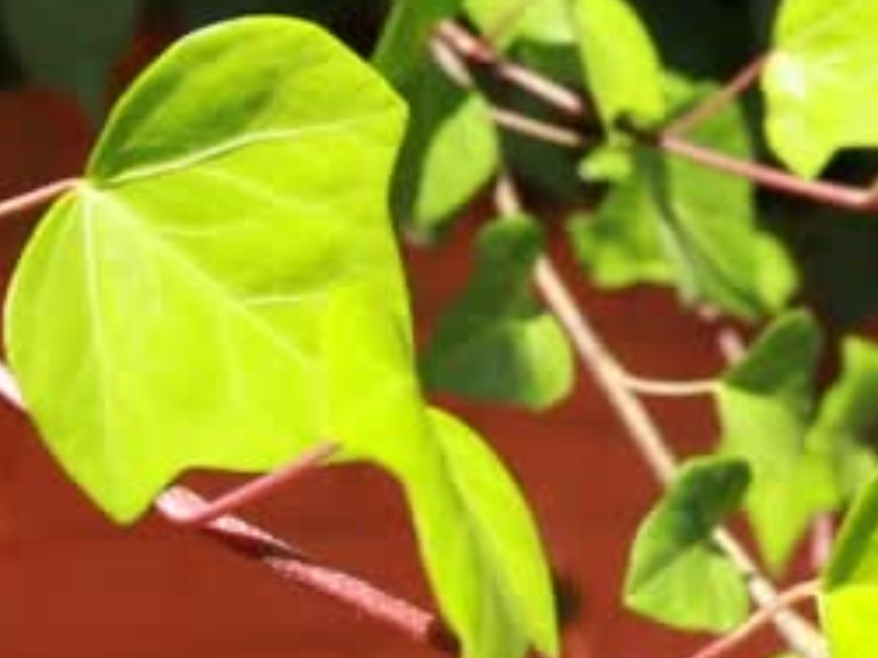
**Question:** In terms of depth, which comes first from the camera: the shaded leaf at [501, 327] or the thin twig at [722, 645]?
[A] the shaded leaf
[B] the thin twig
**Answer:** [B]

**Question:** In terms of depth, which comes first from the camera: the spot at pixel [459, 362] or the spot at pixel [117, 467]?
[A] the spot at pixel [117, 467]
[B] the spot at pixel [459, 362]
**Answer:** [A]

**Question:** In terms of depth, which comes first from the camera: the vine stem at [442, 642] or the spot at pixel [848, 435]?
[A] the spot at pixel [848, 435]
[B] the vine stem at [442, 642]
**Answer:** [B]

